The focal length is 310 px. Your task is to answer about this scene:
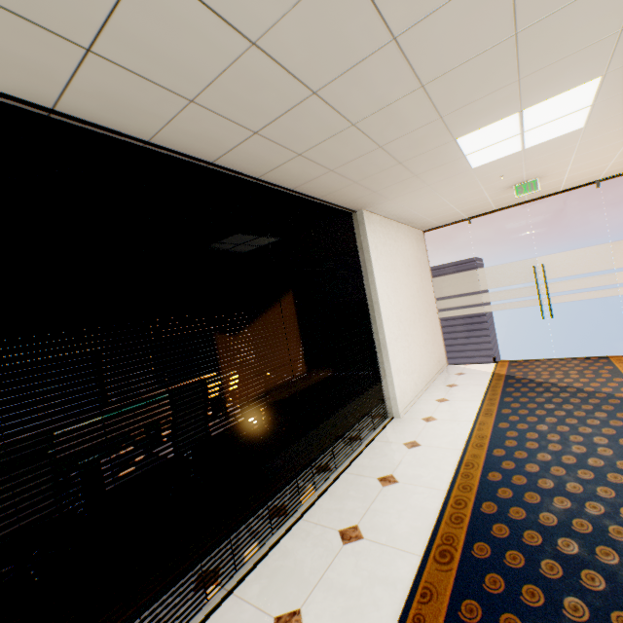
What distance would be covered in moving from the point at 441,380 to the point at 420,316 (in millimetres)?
1257

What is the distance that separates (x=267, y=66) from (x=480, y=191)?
406cm

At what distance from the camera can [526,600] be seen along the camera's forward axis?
1.66 m

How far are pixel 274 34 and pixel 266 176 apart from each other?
1437 mm

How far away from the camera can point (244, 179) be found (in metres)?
2.81

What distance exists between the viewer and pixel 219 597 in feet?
6.66

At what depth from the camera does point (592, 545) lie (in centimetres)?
190

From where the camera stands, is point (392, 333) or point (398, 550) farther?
point (392, 333)

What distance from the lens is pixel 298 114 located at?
2031mm

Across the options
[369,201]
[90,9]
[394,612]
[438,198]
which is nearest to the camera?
[90,9]

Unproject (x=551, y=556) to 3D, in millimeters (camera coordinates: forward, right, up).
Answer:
(1881, 1449, -1478)

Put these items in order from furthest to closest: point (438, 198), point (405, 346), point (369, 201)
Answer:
1. point (405, 346)
2. point (438, 198)
3. point (369, 201)

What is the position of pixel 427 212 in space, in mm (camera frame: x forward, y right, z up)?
(5289, 1975, 1678)

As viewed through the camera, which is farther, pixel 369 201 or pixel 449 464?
pixel 369 201

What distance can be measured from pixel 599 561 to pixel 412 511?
1114 millimetres

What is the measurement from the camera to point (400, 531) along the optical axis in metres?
2.30

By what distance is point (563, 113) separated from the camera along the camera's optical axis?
8.77 ft

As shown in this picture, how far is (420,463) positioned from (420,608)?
60.4 inches

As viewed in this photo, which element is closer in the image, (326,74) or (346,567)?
(326,74)

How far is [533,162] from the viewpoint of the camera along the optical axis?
3.75 meters

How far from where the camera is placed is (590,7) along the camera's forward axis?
1599 millimetres

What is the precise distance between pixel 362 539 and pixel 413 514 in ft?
1.53

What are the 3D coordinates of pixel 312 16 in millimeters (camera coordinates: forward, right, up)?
(1370, 6, 1299)
